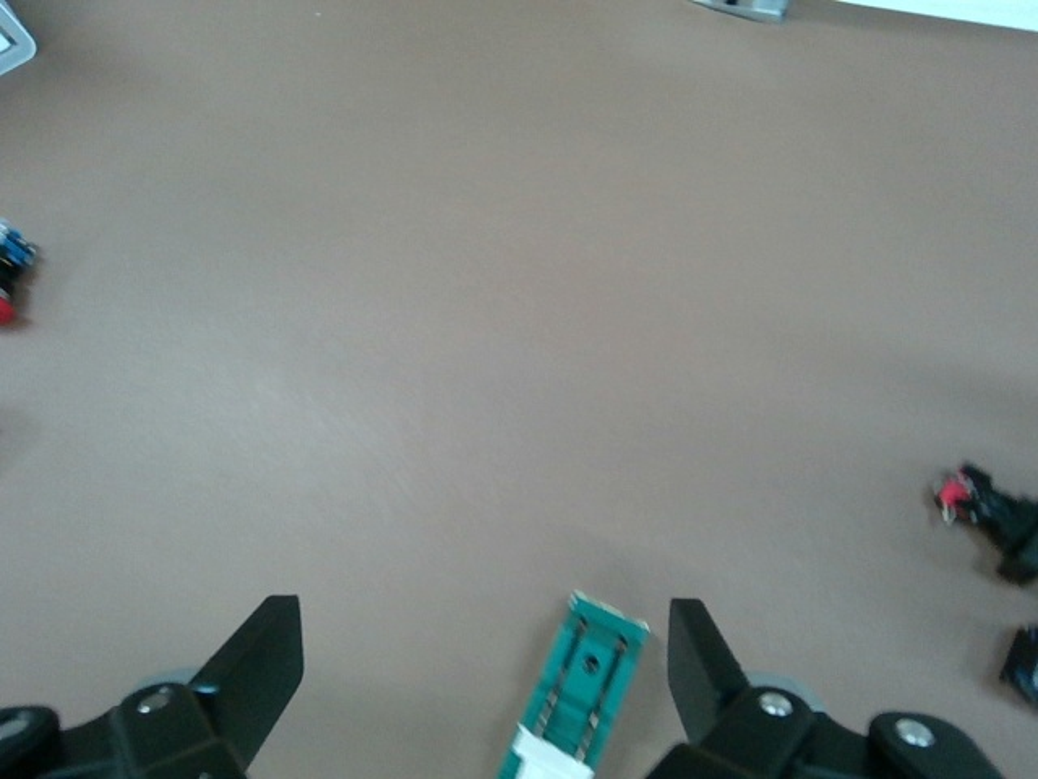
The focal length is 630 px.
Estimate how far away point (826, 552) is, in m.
0.36
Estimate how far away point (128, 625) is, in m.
0.39
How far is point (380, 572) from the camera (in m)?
0.38
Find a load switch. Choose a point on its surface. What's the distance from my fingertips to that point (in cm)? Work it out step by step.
Where the fingertips would meet: at (484, 634), depth ≈ 16.4 cm
Load switch: at (584, 697), depth ≈ 30.5 cm
Forward = object depth - fingertip depth = 30.5 - 16.4 = 14.1 cm
Right of the fingertips ≈ 4.0 cm
Down from the fingertips ≈ 8.4 cm
Total distance = √(forward² + right² + down²) = √(14.1² + 4.0² + 8.4²) = 16.9 cm
